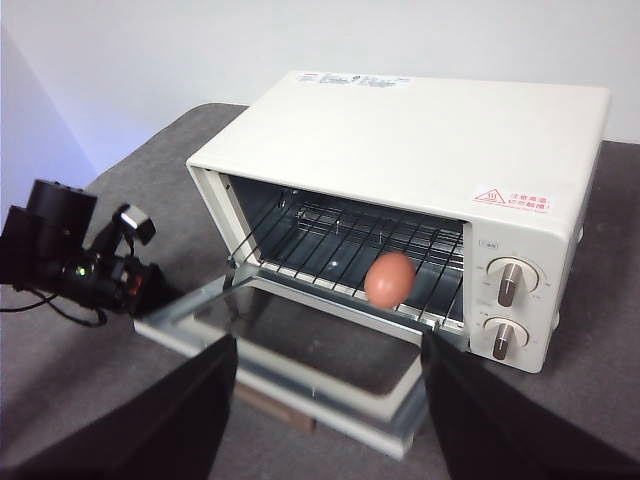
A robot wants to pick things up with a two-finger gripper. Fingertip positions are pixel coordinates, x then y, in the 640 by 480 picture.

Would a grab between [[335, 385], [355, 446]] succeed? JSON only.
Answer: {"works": false, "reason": "too_narrow"}

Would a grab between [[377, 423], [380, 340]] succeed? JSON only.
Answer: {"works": false, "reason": "finger_hits_object"}

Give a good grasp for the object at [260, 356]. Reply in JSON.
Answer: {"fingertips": [[275, 434], [343, 367]]}

